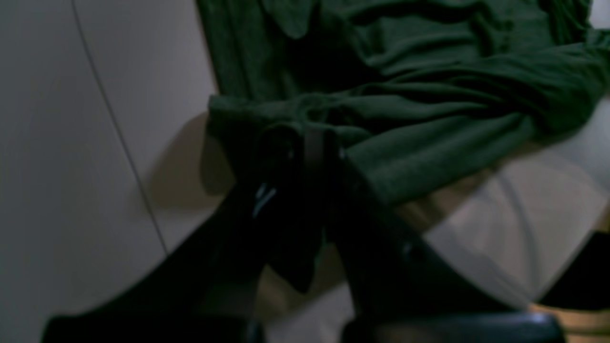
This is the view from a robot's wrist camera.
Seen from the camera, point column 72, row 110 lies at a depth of 6 in.
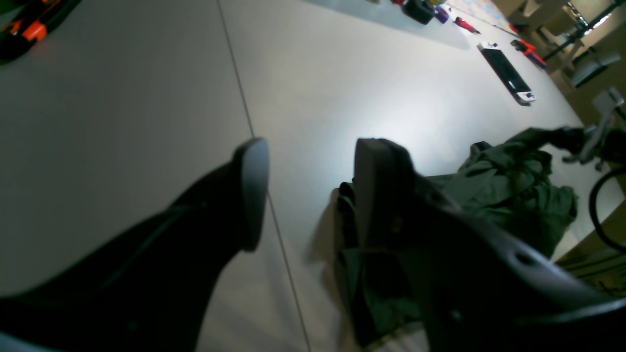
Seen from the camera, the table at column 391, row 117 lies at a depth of 17 in.
